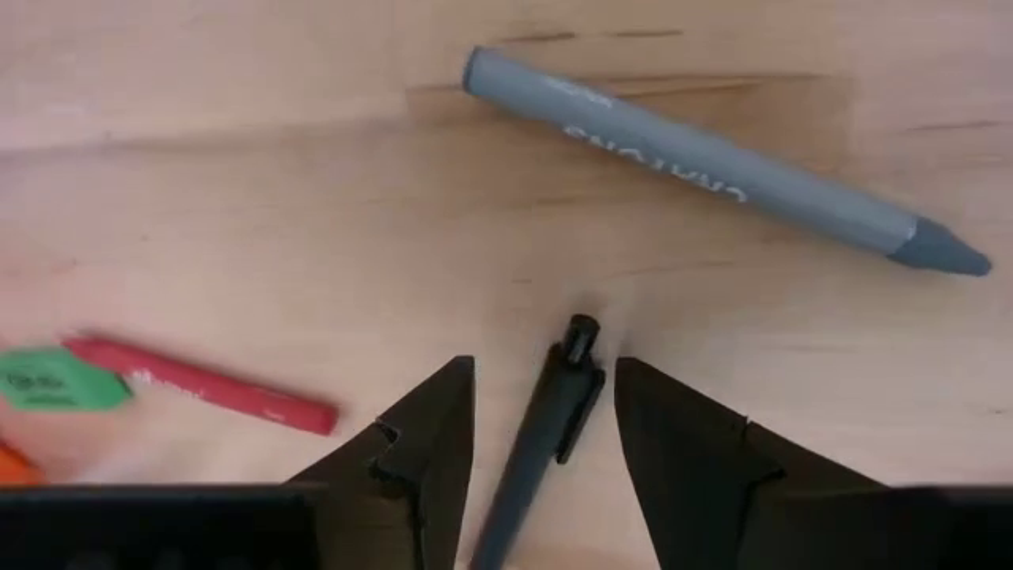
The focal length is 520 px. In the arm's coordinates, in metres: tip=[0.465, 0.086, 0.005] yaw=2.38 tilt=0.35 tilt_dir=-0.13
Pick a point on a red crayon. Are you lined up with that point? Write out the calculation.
Red crayon: pixel (208, 385)
Going straight down, the gripper lands at: (554, 369)
Error right in the image ≈ -0.097 m
Error up in the image ≈ -0.027 m
Image right, in the arm's axes = (cos(yaw), sin(yaw)) = (cos(2.38), sin(2.38)) = (-0.724, 0.690)
Image up, in the arm's axes = (-sin(yaw), cos(yaw)) = (-0.690, -0.724)
Move = error right · image right + error up · image up = -0.097 · (-0.724, 0.690) + (-0.027) · (-0.690, -0.724) = (0.089, -0.047) m
New position = tip + move = (0.465, 0.086) + (0.089, -0.047) = (0.554, 0.039) m
Length of the move = √(0.089² + (-0.047)²) = 0.101 m
Lined up (within 0.02 m)? 0.101 ≥ 0.02, so no
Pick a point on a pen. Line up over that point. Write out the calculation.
Pen: pixel (538, 452)
Going straight down, the gripper lands at: (554, 369)
Error right in the image ≈ -0.001 m
Error up in the image ≈ -0.023 m
Image right, in the arm's axes = (cos(yaw), sin(yaw)) = (cos(2.38), sin(2.38)) = (-0.724, 0.690)
Image up, in the arm's axes = (-sin(yaw), cos(yaw)) = (-0.690, -0.724)
Move = error right · image right + error up · image up = -0.001 · (-0.724, 0.690) + (-0.023) · (-0.690, -0.724) = (0.017, 0.016) m
New position = tip + move = (0.465, 0.086) + (0.017, 0.016) = (0.482, 0.102) m
Length of the move = √(0.017² + 0.016²) = 0.023 m
Lined up already (within 0.02 m)? 0.023 ≥ 0.02, so no
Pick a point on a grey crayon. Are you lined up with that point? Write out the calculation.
Grey crayon: pixel (720, 151)
Going straight down, the gripper lands at: (554, 369)
Error right in the image ≈ 0.024 m
Error up in the image ≈ 0.049 m
Image right, in the arm's axes = (cos(yaw), sin(yaw)) = (cos(2.38), sin(2.38)) = (-0.724, 0.690)
Image up, in the arm's axes = (-sin(yaw), cos(yaw)) = (-0.690, -0.724)
Move = error right · image right + error up · image up = 0.024 · (-0.724, 0.690) + 0.049 · (-0.690, -0.724) = (-0.051, -0.019) m
New position = tip + move = (0.465, 0.086) + (-0.051, -0.019) = (0.414, 0.067) m
Length of the move = √((-0.051)² + (-0.019)²) = 0.054 m
Lined up (within 0.02 m)? 0.054 ≥ 0.02, so no
